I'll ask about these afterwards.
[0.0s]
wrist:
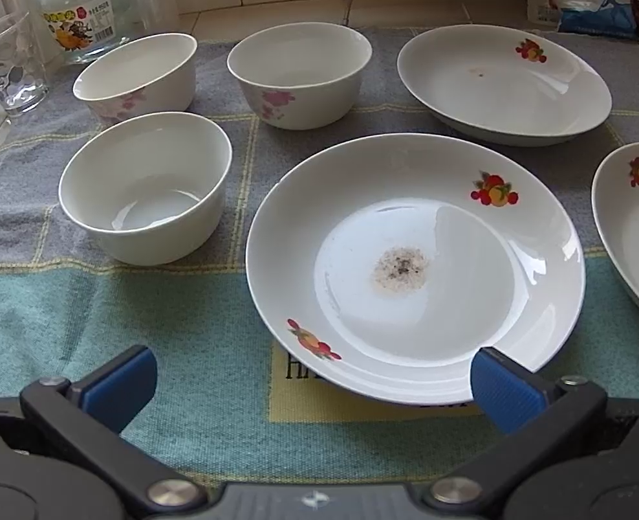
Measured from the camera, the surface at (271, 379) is 240 mm away.
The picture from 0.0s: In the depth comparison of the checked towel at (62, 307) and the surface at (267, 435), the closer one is the surface at (267, 435).
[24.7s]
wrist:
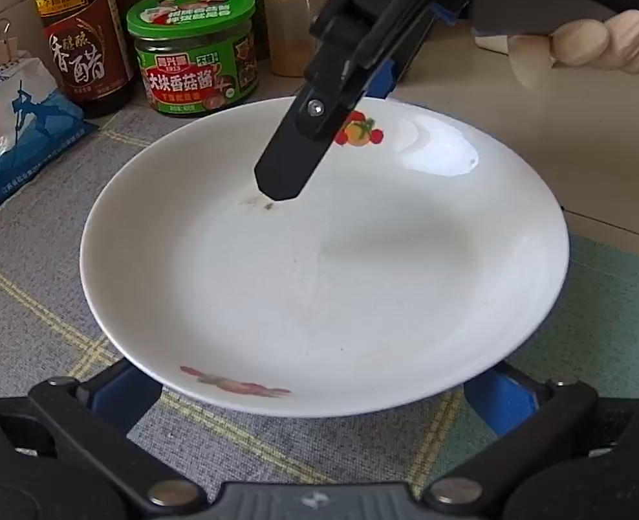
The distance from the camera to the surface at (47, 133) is 310 mm.
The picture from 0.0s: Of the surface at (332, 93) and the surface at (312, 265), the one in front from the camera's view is the surface at (312, 265).
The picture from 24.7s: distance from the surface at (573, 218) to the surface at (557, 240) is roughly 145 mm
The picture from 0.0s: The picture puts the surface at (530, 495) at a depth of 58 mm.
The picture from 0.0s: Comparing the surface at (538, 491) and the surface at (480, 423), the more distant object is the surface at (480, 423).
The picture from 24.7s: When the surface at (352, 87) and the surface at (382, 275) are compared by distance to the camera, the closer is the surface at (352, 87).
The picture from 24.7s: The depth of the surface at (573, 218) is 266 mm.
